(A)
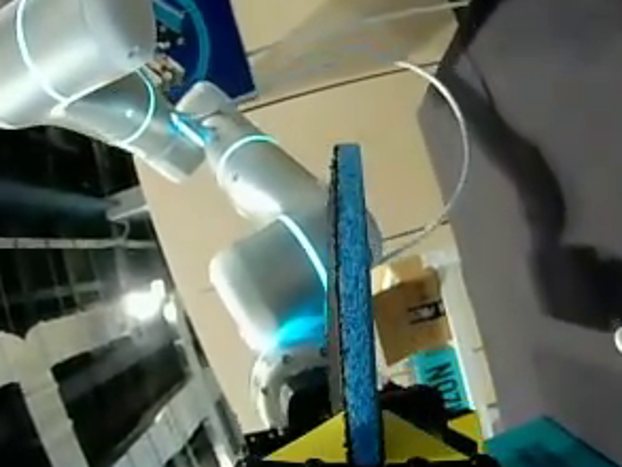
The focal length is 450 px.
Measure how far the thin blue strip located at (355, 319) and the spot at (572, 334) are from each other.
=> 52.5 cm.
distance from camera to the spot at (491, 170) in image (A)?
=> 65.0 cm.
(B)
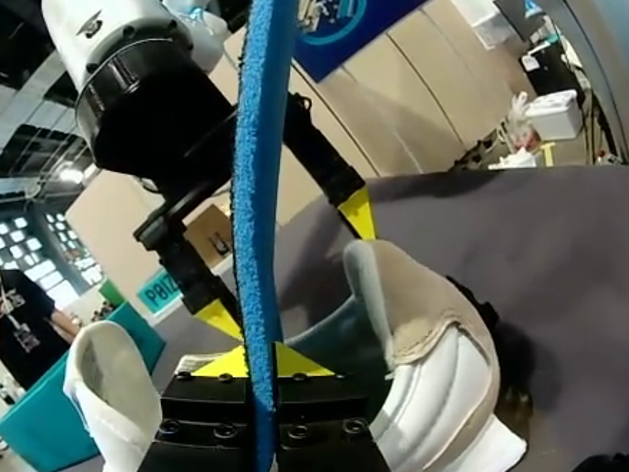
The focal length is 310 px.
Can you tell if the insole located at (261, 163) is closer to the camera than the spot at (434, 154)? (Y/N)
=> Y.
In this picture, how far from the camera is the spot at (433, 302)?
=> 8.9 cm.
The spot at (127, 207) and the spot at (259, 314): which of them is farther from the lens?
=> The spot at (127, 207).
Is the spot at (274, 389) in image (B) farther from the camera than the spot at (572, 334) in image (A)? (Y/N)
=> N.
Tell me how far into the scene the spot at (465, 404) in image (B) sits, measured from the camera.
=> 7.8 cm.
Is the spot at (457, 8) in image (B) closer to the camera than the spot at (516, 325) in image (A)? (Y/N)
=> N.
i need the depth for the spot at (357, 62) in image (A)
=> 211.4 cm.
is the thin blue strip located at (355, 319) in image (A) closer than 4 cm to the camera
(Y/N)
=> N.
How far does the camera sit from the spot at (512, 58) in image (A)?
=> 46.6 cm.
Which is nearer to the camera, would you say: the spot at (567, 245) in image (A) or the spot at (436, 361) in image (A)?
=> The spot at (567, 245) in image (A).
